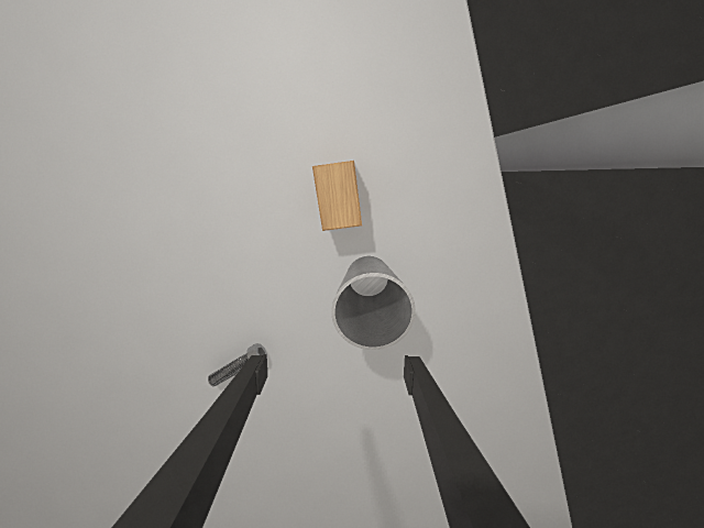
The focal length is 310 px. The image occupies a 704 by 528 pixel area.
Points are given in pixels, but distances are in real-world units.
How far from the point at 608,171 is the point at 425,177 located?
1.30m

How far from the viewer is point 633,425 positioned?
1525 mm

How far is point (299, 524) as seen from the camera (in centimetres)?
45.1

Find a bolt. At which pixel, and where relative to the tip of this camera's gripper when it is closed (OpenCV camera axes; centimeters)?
[234, 365], offset (-12.7, 6.6, 20.2)

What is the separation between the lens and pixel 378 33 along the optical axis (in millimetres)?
282

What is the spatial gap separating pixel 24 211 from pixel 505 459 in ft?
2.11

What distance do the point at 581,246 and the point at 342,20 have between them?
54.84 inches

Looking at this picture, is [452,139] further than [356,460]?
No

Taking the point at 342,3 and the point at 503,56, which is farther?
the point at 503,56

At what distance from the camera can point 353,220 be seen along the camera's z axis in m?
0.28

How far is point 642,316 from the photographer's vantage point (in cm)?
136.5

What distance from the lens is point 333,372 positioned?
380 mm

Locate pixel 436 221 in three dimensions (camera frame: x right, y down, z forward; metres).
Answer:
(0.089, -0.045, 0.328)

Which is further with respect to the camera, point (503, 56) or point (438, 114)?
point (503, 56)

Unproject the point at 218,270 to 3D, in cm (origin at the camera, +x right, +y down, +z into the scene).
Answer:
(-14.9, 0.7, 34.5)

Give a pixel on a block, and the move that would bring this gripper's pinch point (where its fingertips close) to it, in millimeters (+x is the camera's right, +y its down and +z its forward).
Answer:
(338, 195), offset (-4, -112, 117)

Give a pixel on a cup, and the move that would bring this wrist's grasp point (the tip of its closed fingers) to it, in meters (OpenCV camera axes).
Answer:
[372,306], offset (0.030, -0.006, 0.170)

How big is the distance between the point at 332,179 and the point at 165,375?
32.1 cm

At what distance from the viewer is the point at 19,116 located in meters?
0.30

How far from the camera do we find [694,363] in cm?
142.8
